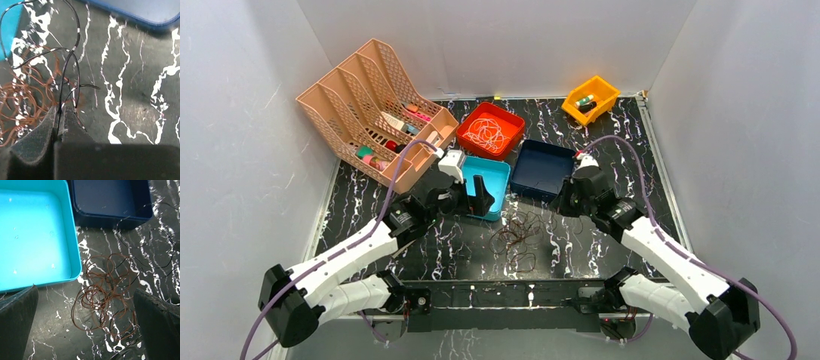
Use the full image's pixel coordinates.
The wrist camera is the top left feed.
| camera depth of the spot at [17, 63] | 302 millimeters |
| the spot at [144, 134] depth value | 261 millimeters |
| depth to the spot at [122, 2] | 244 millimeters |
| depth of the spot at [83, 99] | 279 millimeters |
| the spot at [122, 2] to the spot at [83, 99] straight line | 119 millimeters |
